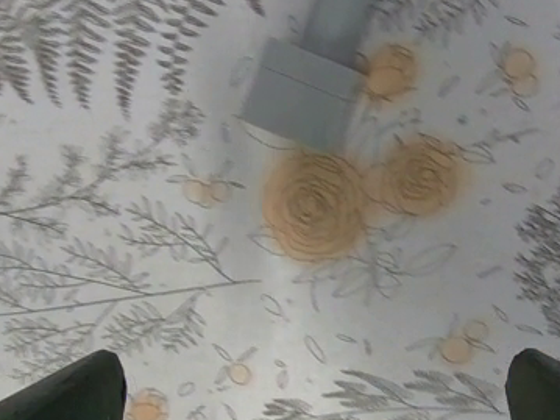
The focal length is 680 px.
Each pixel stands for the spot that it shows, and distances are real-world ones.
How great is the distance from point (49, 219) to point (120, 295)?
44 millimetres

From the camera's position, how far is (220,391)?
0.281 meters

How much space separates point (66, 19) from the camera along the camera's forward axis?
0.278 meters

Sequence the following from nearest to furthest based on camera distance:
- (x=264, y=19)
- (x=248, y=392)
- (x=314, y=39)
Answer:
(x=314, y=39) < (x=264, y=19) < (x=248, y=392)

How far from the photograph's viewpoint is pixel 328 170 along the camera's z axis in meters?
0.258

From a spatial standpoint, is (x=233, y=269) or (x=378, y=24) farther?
(x=233, y=269)

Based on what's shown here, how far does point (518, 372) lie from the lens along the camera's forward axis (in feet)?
0.454

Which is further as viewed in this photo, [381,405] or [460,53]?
[381,405]

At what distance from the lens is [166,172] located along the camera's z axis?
27.6 cm

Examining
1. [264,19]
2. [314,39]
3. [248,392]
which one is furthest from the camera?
[248,392]

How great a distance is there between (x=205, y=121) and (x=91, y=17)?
0.197 ft

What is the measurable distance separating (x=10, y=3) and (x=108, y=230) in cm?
9.7

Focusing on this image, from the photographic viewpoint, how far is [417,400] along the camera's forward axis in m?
0.260

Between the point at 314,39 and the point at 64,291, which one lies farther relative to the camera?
the point at 64,291

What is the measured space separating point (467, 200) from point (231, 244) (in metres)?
0.093

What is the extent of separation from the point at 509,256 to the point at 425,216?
0.113ft

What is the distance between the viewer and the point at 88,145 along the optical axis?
0.928 feet

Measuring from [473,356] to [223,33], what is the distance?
0.155 m

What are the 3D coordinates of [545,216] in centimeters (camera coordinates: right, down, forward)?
(9.6, 0.2, 24.0)

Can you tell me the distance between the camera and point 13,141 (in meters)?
0.292

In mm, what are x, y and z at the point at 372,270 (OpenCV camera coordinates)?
(36, 24, 259)

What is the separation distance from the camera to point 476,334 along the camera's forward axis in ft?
0.823

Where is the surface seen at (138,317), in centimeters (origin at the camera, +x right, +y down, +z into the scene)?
(-6.0, 4.6, 28.7)
